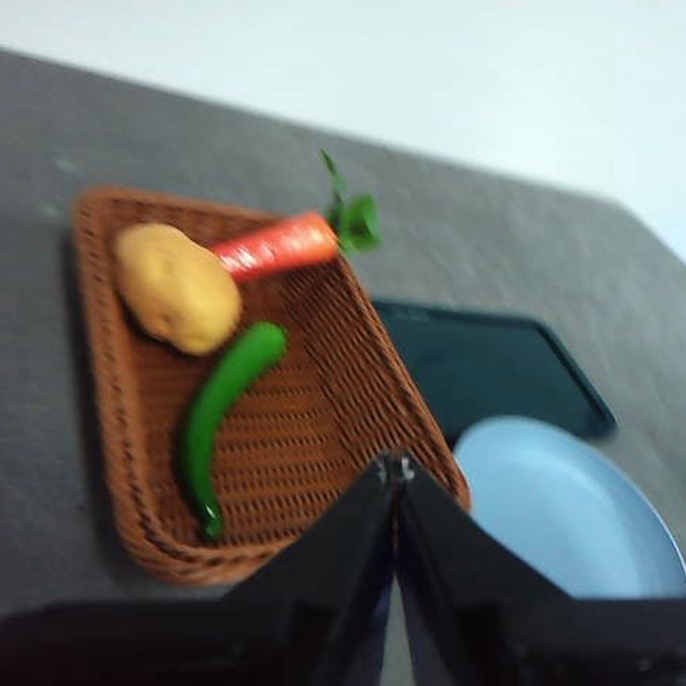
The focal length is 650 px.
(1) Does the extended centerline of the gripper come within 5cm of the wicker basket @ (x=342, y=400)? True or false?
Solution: False
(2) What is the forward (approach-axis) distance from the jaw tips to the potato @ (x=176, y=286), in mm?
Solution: Counting only the direction the gripper points, the potato @ (x=176, y=286) is ahead of the jaw tips by 264mm.
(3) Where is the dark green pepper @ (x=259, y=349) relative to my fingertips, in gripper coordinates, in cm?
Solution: The hand-frame displacement from the fingertips to the dark green pepper @ (x=259, y=349) is 8.8cm to the left, 7.9cm down and 27.9cm forward.
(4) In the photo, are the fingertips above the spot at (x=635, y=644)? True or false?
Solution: True.
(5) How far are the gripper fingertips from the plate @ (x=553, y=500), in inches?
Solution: Straight-line range from the fingertips to the plate @ (x=553, y=500): 16.0in.
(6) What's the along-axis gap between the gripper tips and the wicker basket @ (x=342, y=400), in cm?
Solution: Looking down the gripper's axis, the fingertips are behind the wicker basket @ (x=342, y=400) by 29.7cm.
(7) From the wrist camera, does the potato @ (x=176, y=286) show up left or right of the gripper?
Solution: The potato @ (x=176, y=286) lies to the gripper's left.
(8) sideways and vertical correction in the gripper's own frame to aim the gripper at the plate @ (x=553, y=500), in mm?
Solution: The alignment correction needed for the plate @ (x=553, y=500) in the tool frame is 124mm to the right and 221mm down.
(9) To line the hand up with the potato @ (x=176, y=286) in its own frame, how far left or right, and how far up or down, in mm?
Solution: In gripper coordinates, pointing the fingers straight at the potato @ (x=176, y=286) calls for a shift of 132mm to the left and 33mm down.
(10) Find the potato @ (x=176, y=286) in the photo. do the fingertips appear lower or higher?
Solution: The fingertips are lower in the photo.
